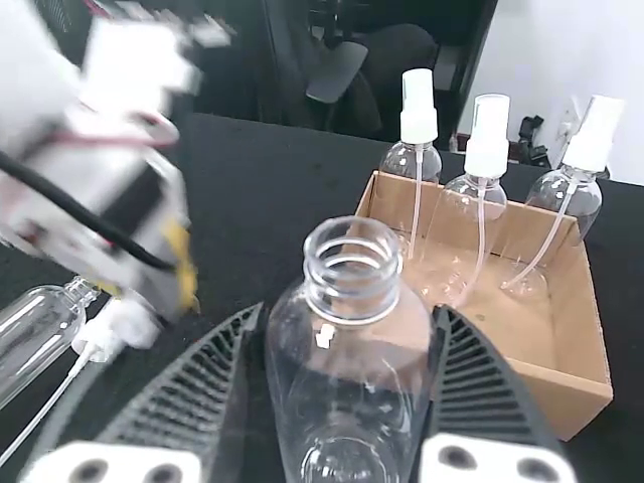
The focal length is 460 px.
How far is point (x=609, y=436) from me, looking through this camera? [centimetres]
26.3 centimetres
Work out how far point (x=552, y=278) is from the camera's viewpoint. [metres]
0.332 metres
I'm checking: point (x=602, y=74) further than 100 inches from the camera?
no
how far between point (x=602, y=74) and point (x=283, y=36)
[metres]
0.854 metres
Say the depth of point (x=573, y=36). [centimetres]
128.3 centimetres
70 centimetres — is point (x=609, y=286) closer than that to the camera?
yes
